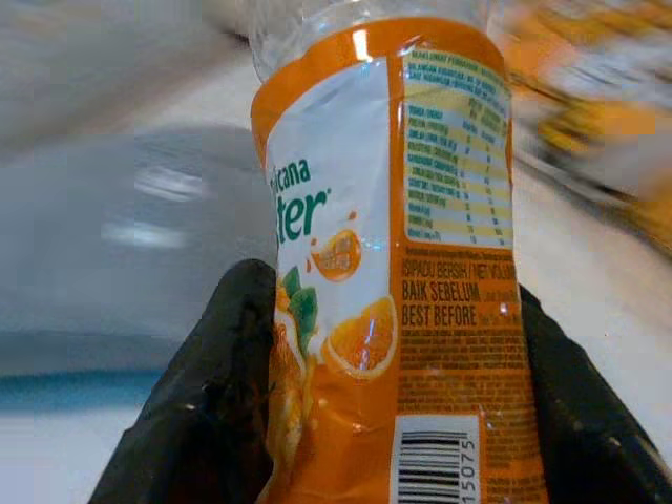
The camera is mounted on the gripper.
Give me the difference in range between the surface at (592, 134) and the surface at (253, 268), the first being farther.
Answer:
Approximately 23.3 cm.
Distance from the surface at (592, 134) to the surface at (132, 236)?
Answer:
Approximately 32.1 cm.
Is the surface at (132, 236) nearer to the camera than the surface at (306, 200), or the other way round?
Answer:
The surface at (306, 200).
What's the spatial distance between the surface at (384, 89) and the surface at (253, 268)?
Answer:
Approximately 4.0 cm.
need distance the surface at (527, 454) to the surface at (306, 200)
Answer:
Approximately 5.1 cm.
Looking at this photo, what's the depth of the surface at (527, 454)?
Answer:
Approximately 6.2 cm.
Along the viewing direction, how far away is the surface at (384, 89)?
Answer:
Approximately 6.7 cm.
